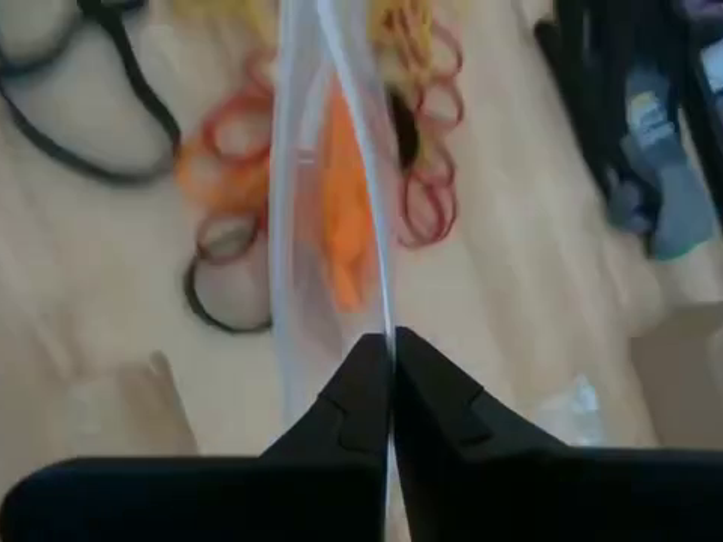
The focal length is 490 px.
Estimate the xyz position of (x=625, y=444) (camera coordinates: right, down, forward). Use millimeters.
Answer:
(182, 120, 344)

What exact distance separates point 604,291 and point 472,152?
14.6 cm

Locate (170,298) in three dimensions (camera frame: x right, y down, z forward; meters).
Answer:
(-0.081, 0.012, 0.203)

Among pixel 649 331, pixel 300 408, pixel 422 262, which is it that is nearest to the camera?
pixel 300 408

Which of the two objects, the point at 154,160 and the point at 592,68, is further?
the point at 592,68

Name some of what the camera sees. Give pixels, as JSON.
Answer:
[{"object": "clear plastic bag", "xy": [327, 196]}]

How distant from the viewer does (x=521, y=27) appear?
1.168 feet

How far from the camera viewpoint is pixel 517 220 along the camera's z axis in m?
0.322

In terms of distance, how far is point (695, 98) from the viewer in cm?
45.3

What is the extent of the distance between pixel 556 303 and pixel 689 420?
0.126m

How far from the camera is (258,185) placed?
22.9 cm

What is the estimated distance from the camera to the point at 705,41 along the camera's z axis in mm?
454

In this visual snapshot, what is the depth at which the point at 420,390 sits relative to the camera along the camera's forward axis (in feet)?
0.248

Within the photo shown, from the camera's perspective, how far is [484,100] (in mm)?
323

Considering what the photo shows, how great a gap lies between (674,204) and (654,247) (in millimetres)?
36

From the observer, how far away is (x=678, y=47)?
0.413 m

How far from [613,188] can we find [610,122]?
0.167ft

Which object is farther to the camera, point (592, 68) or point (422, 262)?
point (592, 68)
